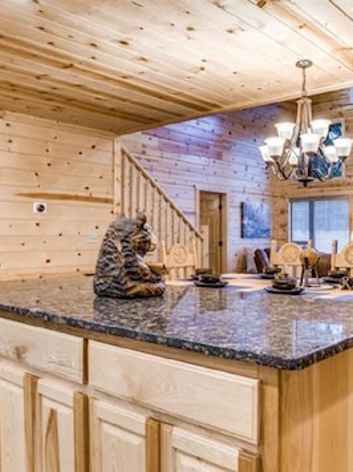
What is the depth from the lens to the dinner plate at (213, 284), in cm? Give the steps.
Edge pixels: (194, 284), (227, 284)
True span across the line of sight ≈ 21.0 cm
Span in the image = 227 - 194 = 33 px
Focal length ≈ 460 px
Distance from the camera = focal length × true span / span in the image = 460 × 21.0 / 33 = 292.7 cm
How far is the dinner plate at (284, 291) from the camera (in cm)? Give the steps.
Edge pixels: (264, 290), (303, 291)
True span across the line of sight ≈ 21.5 cm
Span in the image = √((303 - 264)² + (291 - 290)²) = 39 px
Distance from the camera = focal length × true span / span in the image = 460 × 21.5 / 39 = 253.6 cm
